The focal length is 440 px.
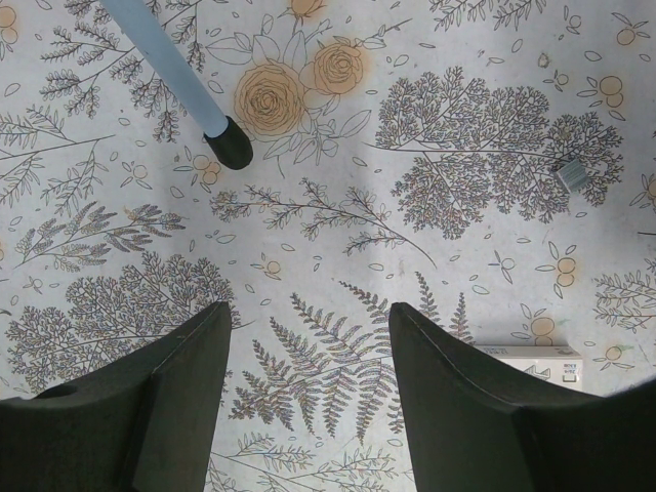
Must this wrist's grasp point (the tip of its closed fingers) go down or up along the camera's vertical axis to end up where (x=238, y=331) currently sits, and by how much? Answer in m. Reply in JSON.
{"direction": "down", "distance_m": 0.031}

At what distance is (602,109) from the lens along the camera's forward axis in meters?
0.232

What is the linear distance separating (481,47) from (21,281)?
300 mm

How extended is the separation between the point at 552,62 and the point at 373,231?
128 mm

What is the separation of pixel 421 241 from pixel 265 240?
8.8cm

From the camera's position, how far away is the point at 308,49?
0.777 feet

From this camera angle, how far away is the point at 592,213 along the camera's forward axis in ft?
0.788

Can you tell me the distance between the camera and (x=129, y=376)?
80 millimetres

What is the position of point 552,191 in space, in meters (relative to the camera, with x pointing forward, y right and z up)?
(0.240, 0.121, 0.030)

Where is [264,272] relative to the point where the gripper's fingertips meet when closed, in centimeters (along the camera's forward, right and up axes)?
(10.7, -3.1, 0.5)

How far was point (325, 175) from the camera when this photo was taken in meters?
0.246

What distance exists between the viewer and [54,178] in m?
0.255

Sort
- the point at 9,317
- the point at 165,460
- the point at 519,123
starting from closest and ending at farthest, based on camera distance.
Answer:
1. the point at 165,460
2. the point at 519,123
3. the point at 9,317

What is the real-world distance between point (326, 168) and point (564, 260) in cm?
14.1

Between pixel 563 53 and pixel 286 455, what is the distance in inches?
10.90

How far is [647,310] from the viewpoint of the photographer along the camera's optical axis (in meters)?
0.246

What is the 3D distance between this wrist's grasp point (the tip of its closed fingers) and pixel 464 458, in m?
0.079

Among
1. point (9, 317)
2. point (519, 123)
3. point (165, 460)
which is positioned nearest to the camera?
point (165, 460)

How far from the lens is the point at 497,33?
230 mm

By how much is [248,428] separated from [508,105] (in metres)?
0.240

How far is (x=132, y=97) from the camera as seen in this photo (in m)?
0.246

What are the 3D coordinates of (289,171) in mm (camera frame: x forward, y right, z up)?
(247, -22, 41)

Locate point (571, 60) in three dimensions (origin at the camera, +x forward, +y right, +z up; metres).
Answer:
(0.230, 0.126, 0.096)

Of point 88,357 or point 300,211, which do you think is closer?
point 300,211

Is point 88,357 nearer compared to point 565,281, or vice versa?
point 565,281

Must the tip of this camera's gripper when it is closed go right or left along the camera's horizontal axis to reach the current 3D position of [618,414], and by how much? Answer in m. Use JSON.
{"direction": "right", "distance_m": 0.034}
